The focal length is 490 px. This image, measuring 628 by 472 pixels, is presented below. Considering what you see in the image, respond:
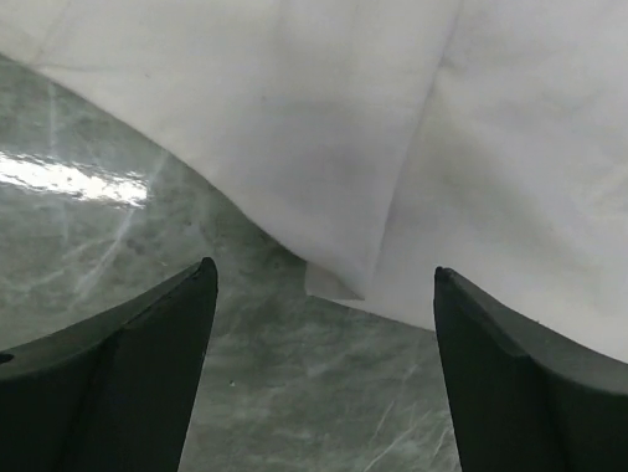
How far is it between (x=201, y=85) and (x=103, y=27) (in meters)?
0.040

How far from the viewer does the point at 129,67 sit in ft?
0.618

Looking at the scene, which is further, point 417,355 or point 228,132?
point 417,355

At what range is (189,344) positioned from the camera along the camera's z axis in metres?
0.128

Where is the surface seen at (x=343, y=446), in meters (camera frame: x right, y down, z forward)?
(0.016, 0.115, 0.269)

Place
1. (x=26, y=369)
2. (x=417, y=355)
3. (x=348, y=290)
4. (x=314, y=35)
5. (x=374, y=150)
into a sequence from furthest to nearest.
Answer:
(x=417, y=355) → (x=348, y=290) → (x=374, y=150) → (x=314, y=35) → (x=26, y=369)

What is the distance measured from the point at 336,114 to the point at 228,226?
0.223ft

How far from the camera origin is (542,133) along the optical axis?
22.9 cm

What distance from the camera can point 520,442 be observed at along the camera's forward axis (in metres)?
0.076

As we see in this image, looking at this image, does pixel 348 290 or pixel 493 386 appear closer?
pixel 493 386

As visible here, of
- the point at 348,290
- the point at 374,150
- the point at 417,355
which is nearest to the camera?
the point at 374,150

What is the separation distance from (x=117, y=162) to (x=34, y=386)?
0.484ft

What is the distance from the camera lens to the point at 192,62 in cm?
19.2

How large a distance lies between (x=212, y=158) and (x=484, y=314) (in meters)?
0.139

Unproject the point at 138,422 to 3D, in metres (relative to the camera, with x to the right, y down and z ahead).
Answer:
(-0.035, 0.037, 0.099)

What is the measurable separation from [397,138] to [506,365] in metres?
0.150

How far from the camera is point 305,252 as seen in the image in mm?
227

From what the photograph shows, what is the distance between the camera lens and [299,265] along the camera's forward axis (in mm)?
229

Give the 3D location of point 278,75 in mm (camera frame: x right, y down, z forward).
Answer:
(-14, -66, 199)

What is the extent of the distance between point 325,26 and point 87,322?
0.488ft

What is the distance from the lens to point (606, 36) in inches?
8.62

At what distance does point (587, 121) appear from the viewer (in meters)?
0.232

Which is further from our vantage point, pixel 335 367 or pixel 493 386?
pixel 335 367
